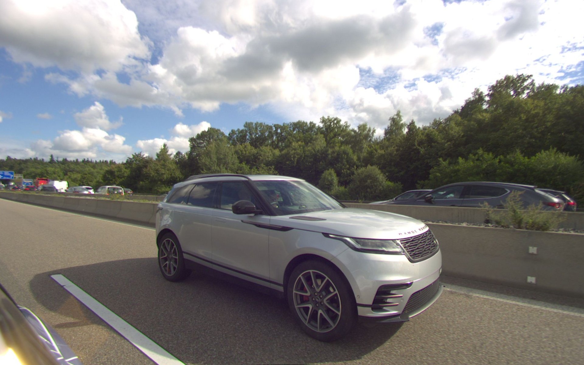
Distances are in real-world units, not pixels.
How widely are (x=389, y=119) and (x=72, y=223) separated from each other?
54.8m

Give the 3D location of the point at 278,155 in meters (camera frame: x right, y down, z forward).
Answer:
(-1.97, -5.29, 64.74)

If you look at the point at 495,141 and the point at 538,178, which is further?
the point at 495,141

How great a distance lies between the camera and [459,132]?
130ft

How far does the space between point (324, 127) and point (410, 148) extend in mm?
36984

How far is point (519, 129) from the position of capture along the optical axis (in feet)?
108

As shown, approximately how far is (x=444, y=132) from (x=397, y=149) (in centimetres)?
753

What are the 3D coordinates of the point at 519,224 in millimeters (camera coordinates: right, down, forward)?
(4242, 771, 5548)

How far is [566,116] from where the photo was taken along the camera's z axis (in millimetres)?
31775

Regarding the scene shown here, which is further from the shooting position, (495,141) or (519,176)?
(495,141)

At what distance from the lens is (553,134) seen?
3691 cm

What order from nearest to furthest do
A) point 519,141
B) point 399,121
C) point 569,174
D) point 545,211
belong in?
point 545,211 < point 569,174 < point 519,141 < point 399,121

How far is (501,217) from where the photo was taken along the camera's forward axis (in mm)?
4996

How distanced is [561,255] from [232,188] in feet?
18.0

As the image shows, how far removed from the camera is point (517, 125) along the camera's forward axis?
3388cm

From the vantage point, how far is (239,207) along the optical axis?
4616 millimetres

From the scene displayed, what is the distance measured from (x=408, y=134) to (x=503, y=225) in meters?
55.2

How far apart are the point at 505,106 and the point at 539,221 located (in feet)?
139

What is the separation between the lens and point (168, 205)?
518cm

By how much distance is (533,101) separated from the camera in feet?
115

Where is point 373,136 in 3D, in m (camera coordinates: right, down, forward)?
(16.35, -8.31, 57.97)

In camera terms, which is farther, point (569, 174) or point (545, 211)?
point (569, 174)

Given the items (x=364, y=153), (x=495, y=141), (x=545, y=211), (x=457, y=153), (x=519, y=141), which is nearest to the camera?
(x=545, y=211)
